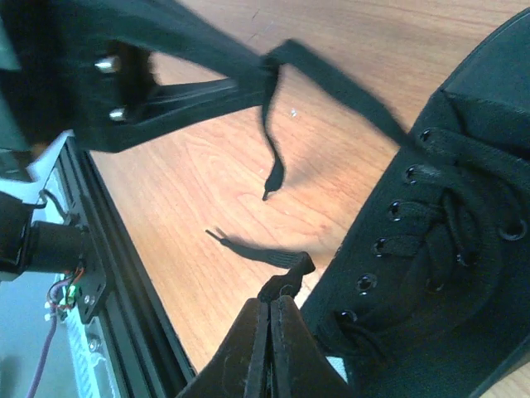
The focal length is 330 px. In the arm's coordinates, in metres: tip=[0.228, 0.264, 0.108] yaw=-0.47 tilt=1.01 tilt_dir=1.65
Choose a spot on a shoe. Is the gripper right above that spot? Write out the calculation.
Shoe: pixel (418, 306)
Spot straight below the gripper: (331, 315)
Error right in the picture: about 0.027 m
Error up in the picture: about 0.004 m
Picture right, in the arm's axes = (cos(yaw), sin(yaw)) = (cos(-0.47), sin(-0.47)) = (0.892, -0.453)
Picture up, in the arm's axes = (-sin(yaw), cos(yaw)) = (0.453, 0.892)
Move = error right * picture right + error up * picture up = 0.027 * (0.892, -0.453) + 0.004 * (0.453, 0.892) = (0.026, -0.009) m
Target = tip + move = (0.228, 0.264) + (0.026, -0.009) = (0.254, 0.255) m
Length of the move = sqrt(0.026^2 + (-0.009)^2) = 0.028 m
Lined up (within 0.02 m)? 0.028 >= 0.02, so no
